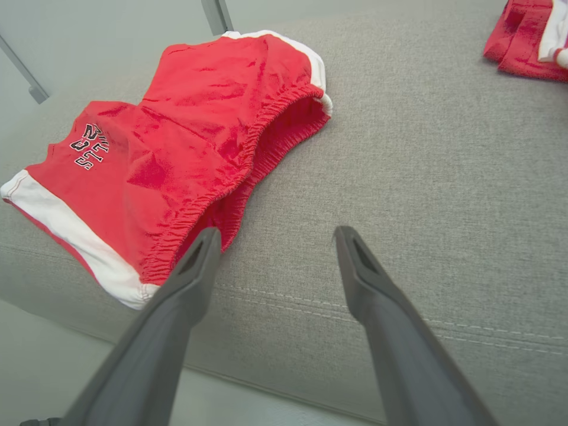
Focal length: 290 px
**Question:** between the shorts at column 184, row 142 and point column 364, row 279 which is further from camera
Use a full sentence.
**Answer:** Between the shorts at column 184, row 142 and point column 364, row 279, the one lying at greater depth is the shorts at column 184, row 142.

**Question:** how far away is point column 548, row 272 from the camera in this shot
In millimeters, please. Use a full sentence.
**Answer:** The range from the camera to point column 548, row 272 is 155 mm.

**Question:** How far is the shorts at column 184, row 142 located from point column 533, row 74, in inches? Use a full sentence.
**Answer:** Taking depth into account, the shorts at column 184, row 142 and point column 533, row 74 are 10.8 in apart.

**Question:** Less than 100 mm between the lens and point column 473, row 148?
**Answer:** nope

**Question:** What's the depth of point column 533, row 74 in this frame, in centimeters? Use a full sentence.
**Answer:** Seen from the camera, point column 533, row 74 lies at a depth of 21.3 cm.

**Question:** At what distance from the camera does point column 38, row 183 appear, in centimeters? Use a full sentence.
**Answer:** Point column 38, row 183 appears at a camera distance of 29.5 cm.

